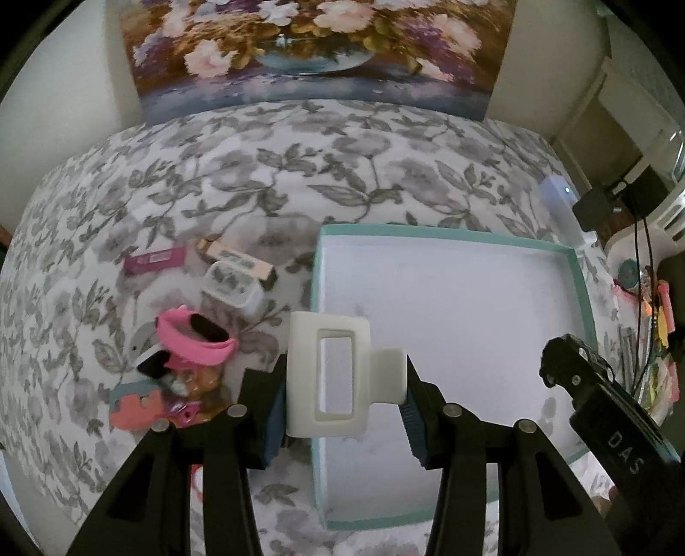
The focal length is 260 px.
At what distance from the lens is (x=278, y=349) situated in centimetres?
20.0

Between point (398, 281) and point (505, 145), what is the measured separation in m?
0.330

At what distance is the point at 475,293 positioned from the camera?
22.0cm

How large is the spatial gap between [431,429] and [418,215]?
0.722 ft

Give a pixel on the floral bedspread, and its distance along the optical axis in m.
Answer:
(257, 171), 0.259 m

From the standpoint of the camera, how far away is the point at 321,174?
26.0cm

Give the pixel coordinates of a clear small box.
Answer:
(231,282)

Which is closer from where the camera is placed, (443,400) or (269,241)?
(443,400)

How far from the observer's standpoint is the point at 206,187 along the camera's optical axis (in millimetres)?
251

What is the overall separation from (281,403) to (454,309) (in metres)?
0.175

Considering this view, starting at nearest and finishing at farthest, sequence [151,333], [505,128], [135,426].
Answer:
[135,426] → [151,333] → [505,128]

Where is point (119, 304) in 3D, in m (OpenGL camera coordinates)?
(-0.232, -0.011, -0.202)

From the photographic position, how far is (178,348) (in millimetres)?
155

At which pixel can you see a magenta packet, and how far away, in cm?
(156,259), 21.0 cm

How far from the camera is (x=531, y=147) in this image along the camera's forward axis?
327 millimetres

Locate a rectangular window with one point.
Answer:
(330, 374)

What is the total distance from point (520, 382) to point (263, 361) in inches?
9.04

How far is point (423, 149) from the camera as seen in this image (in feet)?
0.936

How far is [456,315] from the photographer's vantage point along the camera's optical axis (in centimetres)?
21.2

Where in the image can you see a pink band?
[193, 342]

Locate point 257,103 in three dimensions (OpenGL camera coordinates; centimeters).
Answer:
(-13.2, 29.8, -31.6)

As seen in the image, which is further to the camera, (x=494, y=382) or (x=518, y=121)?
(x=518, y=121)
